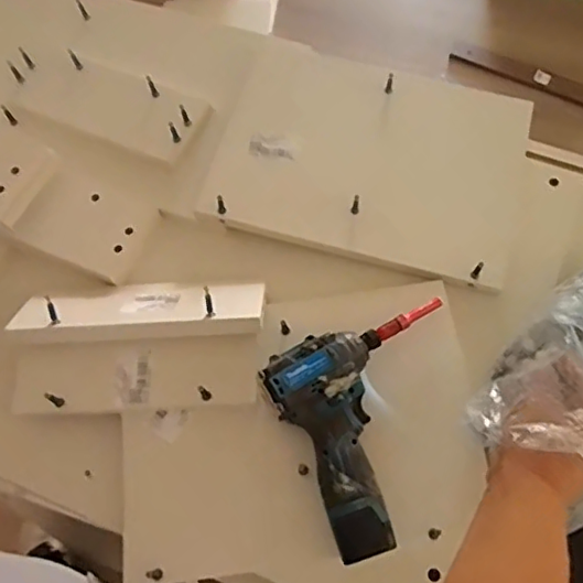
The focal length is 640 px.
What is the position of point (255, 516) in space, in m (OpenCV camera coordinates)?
(-0.034, 0.213, 0.615)

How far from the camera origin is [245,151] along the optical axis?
75.5cm

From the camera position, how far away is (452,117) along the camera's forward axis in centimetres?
77.5

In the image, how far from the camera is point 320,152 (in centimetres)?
75.0

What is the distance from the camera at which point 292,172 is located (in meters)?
0.744

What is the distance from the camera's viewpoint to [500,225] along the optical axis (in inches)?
29.03

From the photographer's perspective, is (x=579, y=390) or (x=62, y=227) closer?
(x=579, y=390)

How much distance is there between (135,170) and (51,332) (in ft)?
0.715

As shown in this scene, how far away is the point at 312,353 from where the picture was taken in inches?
23.94

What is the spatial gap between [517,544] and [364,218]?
15.29 inches

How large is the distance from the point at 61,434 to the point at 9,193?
0.905ft

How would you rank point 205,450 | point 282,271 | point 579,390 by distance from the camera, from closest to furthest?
point 579,390 → point 205,450 → point 282,271

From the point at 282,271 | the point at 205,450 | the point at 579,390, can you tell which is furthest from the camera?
the point at 282,271

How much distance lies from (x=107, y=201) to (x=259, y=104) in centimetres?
21.5

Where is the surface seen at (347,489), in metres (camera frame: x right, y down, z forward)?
(0.049, 0.172, 0.560)

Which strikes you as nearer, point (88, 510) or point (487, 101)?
point (88, 510)

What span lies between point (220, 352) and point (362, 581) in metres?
0.253

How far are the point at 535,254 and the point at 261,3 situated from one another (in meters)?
1.448

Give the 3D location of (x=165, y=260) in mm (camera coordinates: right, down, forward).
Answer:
(-143, -36, 739)

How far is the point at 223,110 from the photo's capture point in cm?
78.4

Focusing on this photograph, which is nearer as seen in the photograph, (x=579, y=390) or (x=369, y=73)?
(x=579, y=390)

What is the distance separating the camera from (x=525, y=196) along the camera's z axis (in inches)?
29.69

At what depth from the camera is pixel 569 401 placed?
50.6cm
